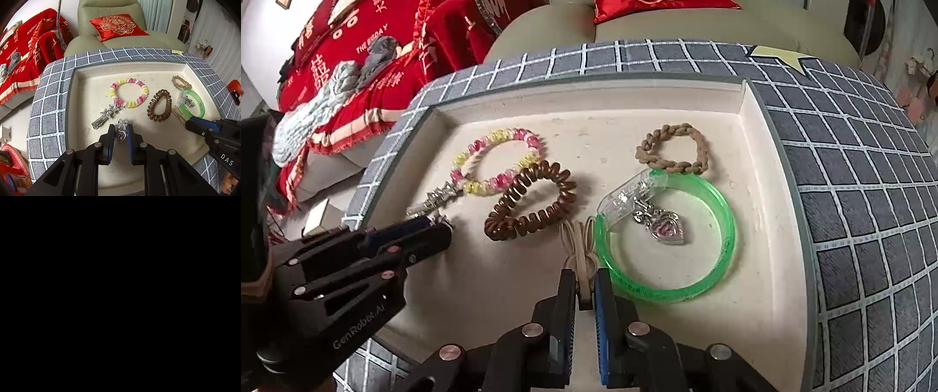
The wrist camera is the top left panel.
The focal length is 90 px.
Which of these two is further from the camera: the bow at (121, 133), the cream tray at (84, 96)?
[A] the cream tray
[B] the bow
A
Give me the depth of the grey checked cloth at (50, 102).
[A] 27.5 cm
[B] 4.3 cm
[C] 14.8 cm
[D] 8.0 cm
C
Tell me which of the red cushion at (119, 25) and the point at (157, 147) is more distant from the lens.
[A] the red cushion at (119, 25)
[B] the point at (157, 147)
A
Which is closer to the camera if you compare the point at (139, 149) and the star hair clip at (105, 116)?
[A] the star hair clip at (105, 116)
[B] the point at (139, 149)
B
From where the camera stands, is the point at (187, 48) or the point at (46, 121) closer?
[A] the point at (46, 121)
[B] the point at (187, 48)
A
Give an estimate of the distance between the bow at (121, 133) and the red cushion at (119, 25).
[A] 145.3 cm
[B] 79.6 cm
B
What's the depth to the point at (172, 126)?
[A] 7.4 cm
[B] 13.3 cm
B
